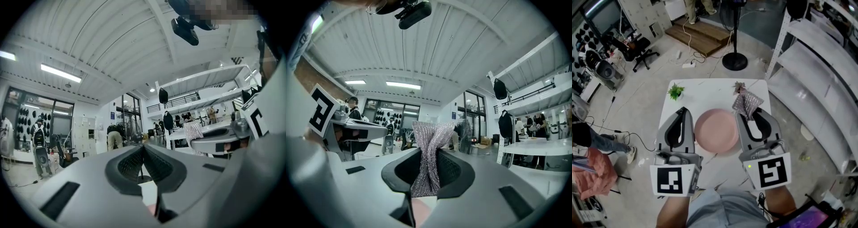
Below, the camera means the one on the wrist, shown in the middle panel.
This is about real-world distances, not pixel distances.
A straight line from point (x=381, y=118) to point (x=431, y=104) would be 2.94m long.
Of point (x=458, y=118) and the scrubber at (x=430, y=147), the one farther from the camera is point (x=458, y=118).
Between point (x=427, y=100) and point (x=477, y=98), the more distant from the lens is point (x=477, y=98).
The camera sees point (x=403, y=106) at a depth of 3.69m.
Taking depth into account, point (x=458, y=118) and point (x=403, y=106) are 3.36m apart.
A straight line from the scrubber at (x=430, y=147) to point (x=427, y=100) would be 3.72m long.
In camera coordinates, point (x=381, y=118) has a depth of 3.27m.
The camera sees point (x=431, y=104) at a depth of 3.71m.
